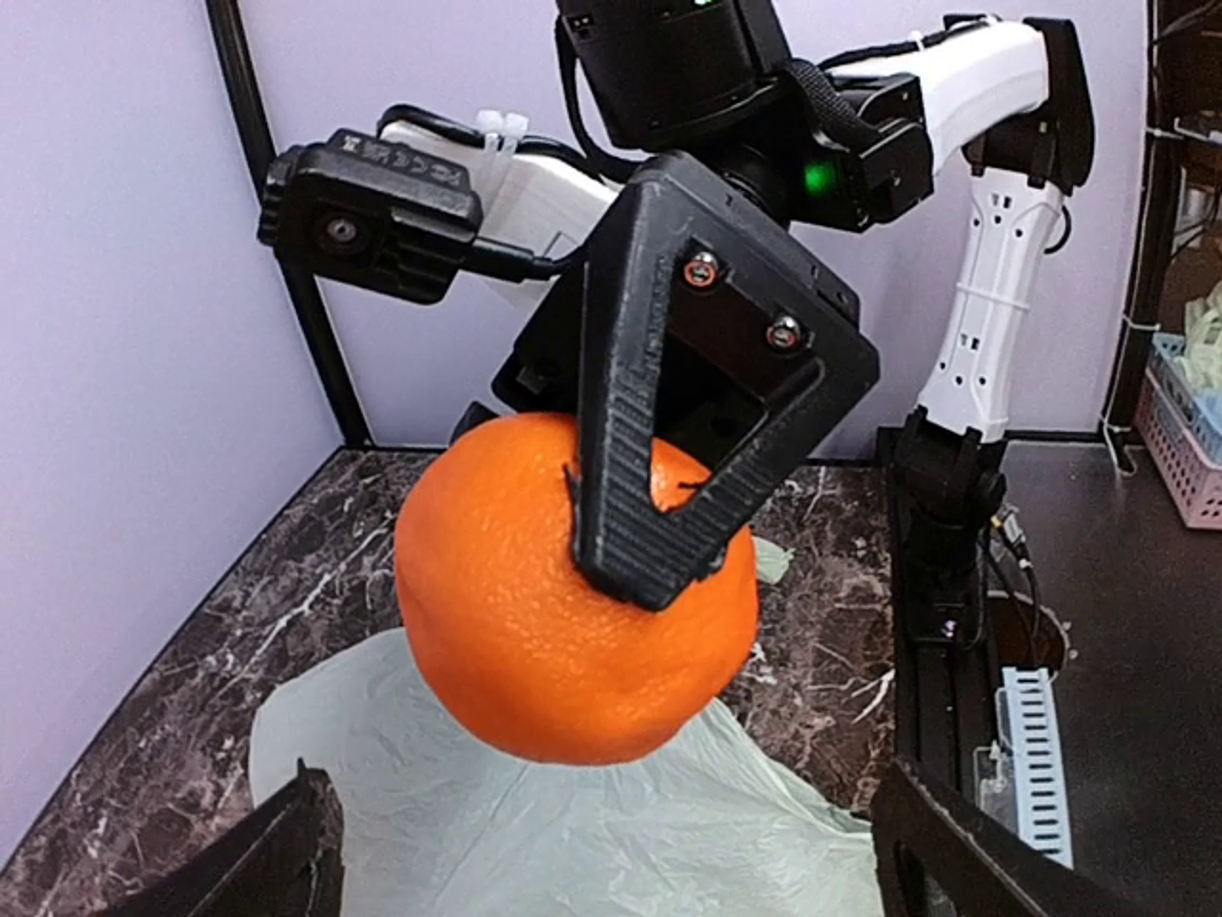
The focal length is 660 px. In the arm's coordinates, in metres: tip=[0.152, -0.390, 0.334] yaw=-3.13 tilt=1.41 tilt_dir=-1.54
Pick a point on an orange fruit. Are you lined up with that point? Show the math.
Orange fruit: pixel (554, 631)
Going straight down, the gripper lands: below the image
Error right in the image ≈ -0.005 m
Error up in the image ≈ 0.021 m
Image right, in the arm's axes = (cos(yaw), sin(yaw)) = (cos(-3.13), sin(-3.13)) = (-1.000, -0.012)
Image up, in the arm's axes = (-sin(yaw), cos(yaw)) = (0.012, -1.000)
Move = error right × image right + error up × image up = -0.005 × (-1.000, -0.012) + 0.021 × (0.012, -1.000) = (0.005, -0.021) m
New position = tip + move = (0.152, -0.390) + (0.005, -0.021) = (0.157, -0.411) m
Distance to move = √(0.005² + (-0.021)²) = 0.022 m
Lined up (within 0.02 m)? 0.022 ≥ 0.02, so no
